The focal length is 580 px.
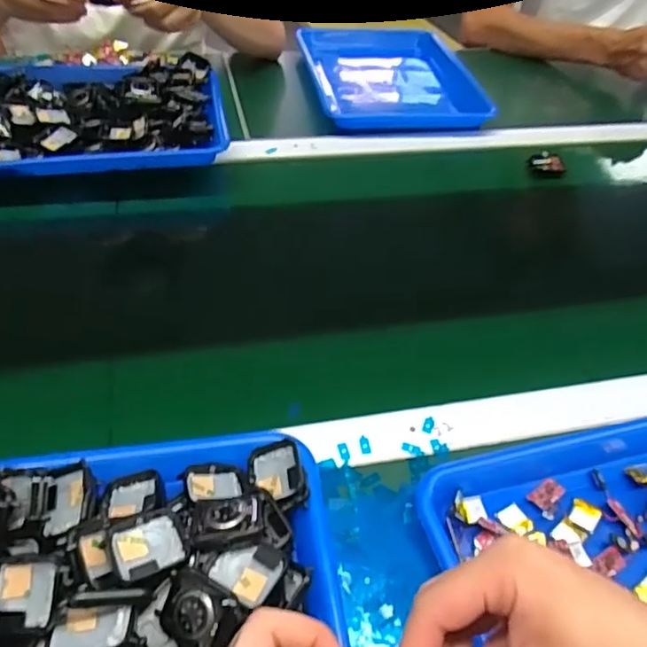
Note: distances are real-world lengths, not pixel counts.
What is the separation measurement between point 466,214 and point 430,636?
1.48 meters

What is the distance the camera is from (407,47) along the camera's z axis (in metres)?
0.98

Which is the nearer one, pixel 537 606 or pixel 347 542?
pixel 537 606

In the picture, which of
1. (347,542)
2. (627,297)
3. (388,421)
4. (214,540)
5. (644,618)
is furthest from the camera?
(627,297)

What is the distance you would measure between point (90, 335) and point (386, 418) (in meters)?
0.70

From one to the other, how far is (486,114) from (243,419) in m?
0.53

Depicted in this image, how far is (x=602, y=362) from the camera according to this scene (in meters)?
1.54

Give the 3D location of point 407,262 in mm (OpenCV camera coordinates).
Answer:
(248, -180, 1730)

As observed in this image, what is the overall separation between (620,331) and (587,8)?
0.78 m

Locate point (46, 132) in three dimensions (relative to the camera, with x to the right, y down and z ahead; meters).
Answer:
(-0.311, -0.215, 0.656)

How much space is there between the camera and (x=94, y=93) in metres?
0.70

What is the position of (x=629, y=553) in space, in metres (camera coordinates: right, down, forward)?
(0.211, 0.158, 0.402)

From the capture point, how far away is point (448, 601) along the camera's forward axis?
9.54 inches

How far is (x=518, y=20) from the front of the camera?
3.201ft

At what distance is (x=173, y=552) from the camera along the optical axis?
34.3cm

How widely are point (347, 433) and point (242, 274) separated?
0.93 m

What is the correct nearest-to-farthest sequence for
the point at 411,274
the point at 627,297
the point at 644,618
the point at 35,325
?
the point at 644,618 → the point at 35,325 → the point at 627,297 → the point at 411,274

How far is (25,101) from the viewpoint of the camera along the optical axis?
673mm

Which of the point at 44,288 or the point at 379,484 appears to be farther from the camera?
the point at 44,288

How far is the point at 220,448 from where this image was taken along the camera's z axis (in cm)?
41.2

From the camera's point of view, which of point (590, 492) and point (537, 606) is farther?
point (590, 492)

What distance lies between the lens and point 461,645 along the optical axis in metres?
0.27
